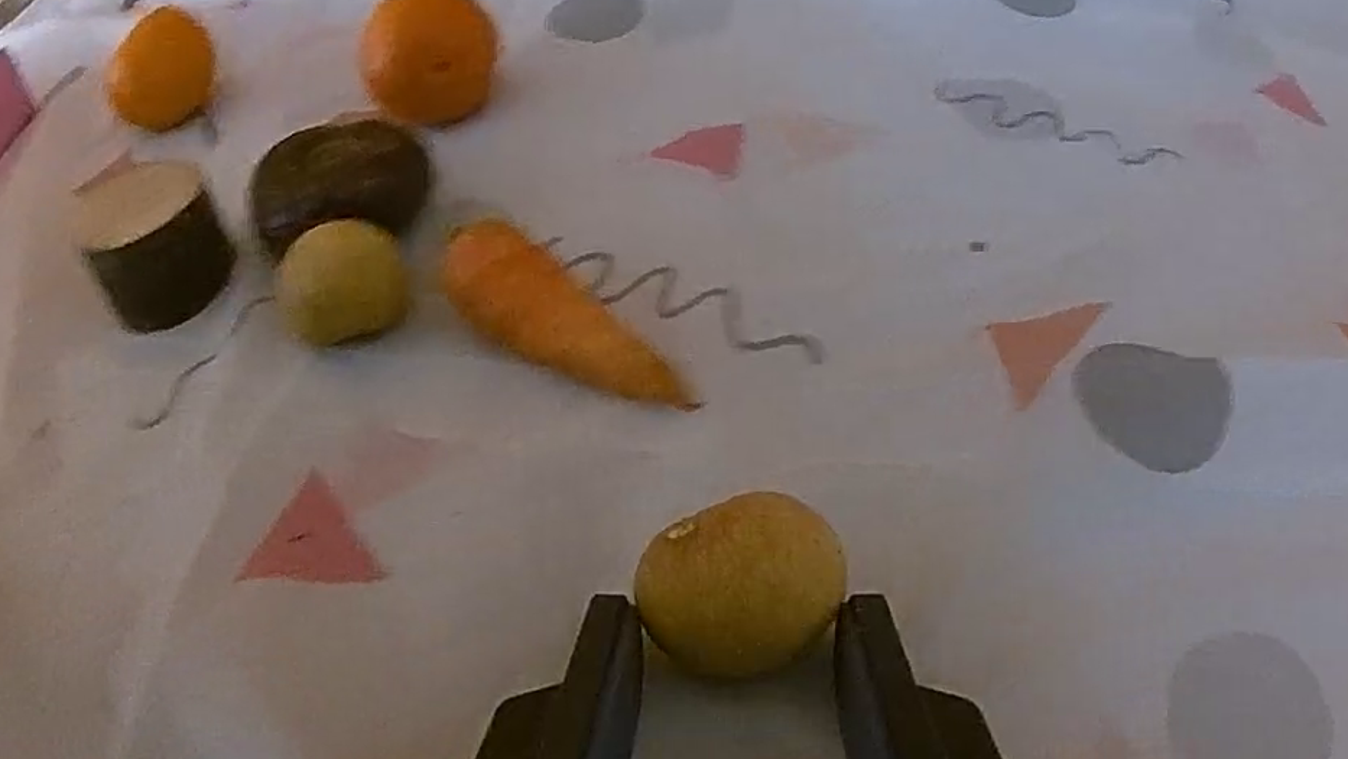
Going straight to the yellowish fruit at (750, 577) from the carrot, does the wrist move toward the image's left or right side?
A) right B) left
A)
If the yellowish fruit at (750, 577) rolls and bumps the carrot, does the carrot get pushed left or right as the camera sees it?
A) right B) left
B)
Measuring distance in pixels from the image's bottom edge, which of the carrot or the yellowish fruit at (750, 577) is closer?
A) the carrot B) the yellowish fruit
B)
